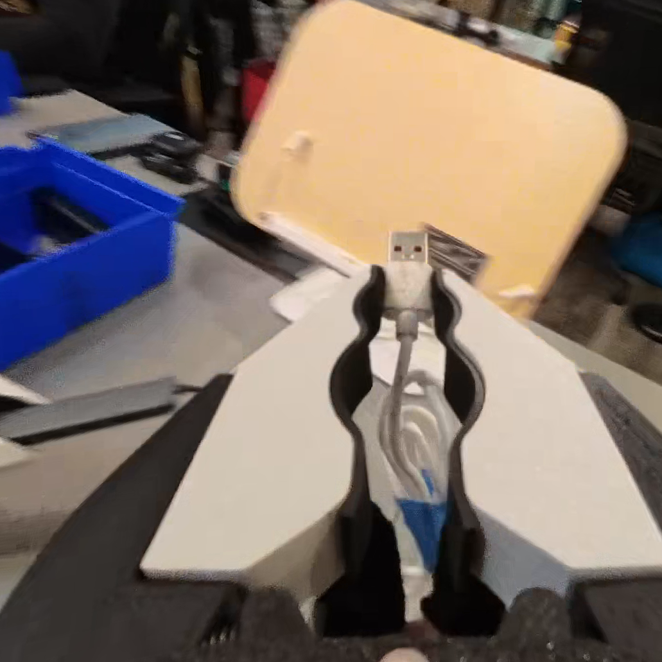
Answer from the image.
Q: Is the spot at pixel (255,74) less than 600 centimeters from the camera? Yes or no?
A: yes
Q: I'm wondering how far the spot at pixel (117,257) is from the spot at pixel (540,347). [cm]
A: Close to 53.5 centimeters.
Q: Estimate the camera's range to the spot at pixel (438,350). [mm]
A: The depth is 596 millimeters.
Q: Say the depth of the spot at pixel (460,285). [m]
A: The spot at pixel (460,285) sits about 0.120 meters away.
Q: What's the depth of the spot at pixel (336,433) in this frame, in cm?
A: Looks like 8.3 centimeters.
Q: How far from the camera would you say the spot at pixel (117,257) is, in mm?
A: Around 564 millimeters.
